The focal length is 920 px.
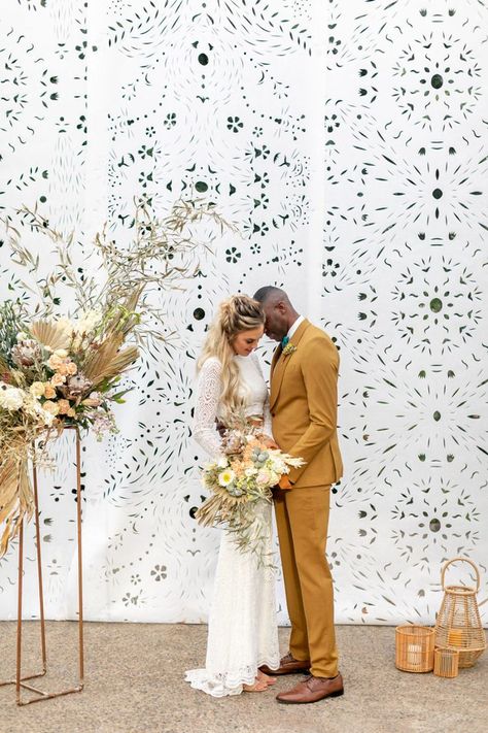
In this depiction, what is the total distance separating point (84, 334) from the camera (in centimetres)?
372

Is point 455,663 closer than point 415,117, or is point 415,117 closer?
point 455,663

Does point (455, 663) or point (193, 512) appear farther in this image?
point (193, 512)

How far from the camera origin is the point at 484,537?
4.96 metres

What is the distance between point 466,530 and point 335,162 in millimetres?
2090

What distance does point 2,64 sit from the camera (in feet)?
16.2

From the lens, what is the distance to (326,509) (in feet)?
12.8

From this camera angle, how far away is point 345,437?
495 centimetres

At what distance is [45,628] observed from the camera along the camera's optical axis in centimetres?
482

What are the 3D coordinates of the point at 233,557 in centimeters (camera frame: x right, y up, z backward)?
(-5, -80, -385)

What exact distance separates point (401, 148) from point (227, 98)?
0.96 meters

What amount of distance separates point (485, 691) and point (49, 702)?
1845mm

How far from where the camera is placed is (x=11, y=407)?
349 centimetres

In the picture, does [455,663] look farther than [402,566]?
No

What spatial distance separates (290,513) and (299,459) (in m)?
0.29

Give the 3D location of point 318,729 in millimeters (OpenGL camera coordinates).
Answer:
(286, -1387, -3527)

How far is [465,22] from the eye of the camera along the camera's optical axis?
487 cm

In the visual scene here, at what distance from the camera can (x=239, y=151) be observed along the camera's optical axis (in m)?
4.89

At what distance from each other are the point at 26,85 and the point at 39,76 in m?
0.08

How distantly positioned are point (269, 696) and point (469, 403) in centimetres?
195

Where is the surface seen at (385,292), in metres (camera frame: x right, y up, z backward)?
(0.76, 0.40, -4.93)
